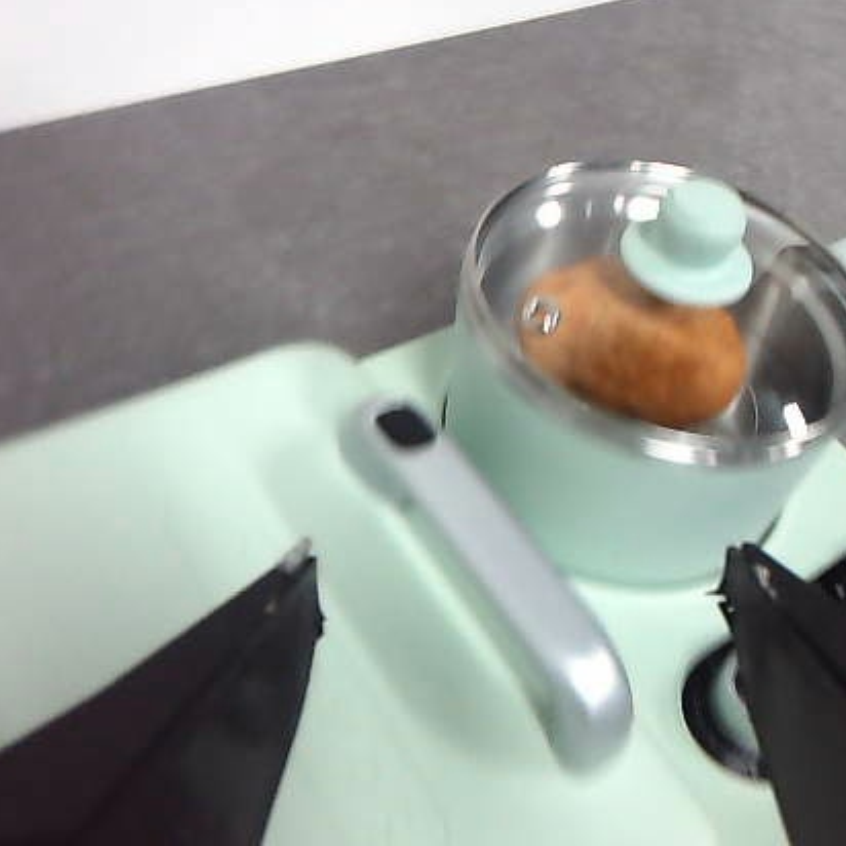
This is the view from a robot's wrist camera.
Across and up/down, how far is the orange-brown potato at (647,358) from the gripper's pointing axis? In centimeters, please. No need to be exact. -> Right by 5 cm, down by 5 cm
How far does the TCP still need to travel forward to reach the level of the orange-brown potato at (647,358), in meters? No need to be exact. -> 0.22 m
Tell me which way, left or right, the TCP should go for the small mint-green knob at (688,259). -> Right
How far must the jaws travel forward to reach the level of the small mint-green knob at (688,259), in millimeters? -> 213 mm
